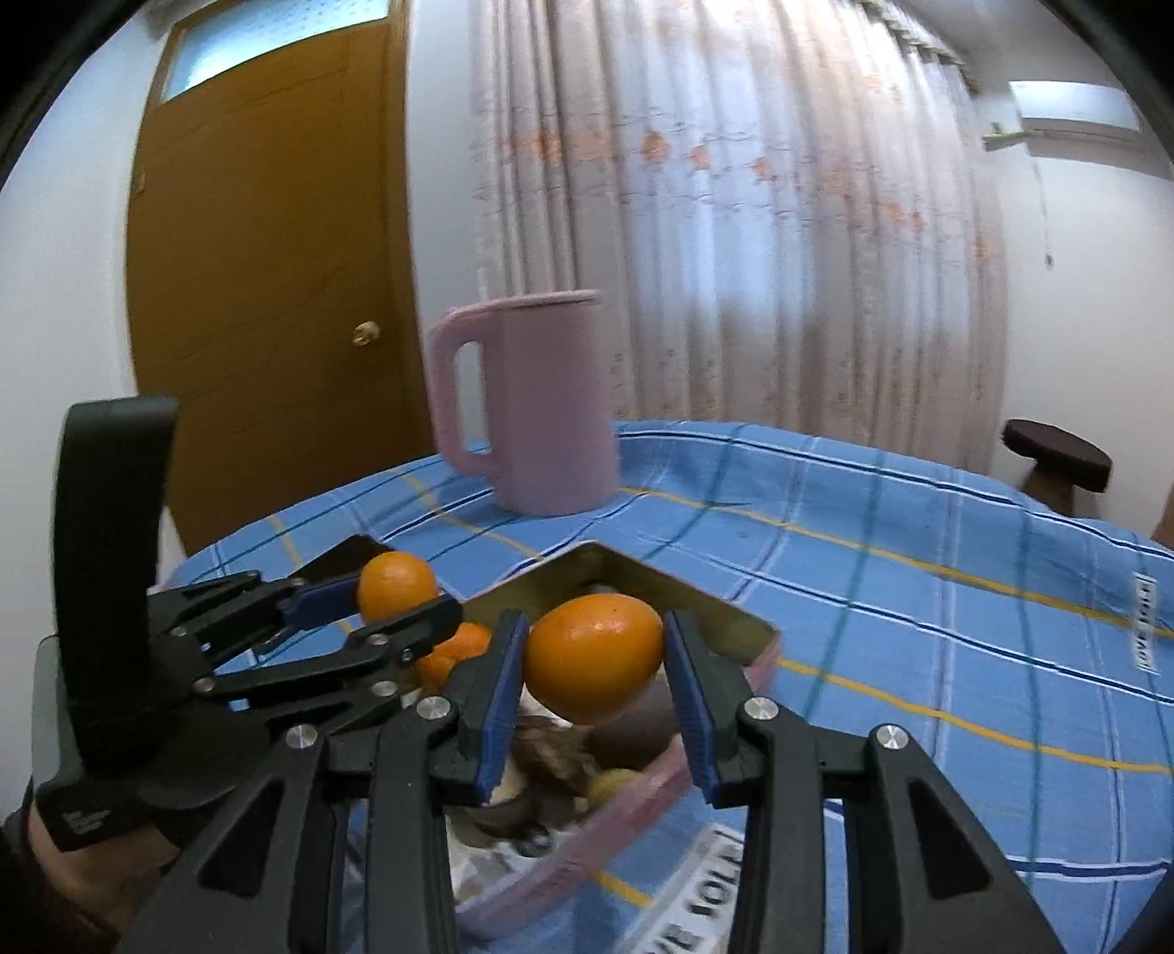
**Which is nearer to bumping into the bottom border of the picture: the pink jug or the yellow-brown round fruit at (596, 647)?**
the yellow-brown round fruit

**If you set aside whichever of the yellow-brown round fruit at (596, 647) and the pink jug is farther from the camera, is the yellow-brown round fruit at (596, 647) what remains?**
yes

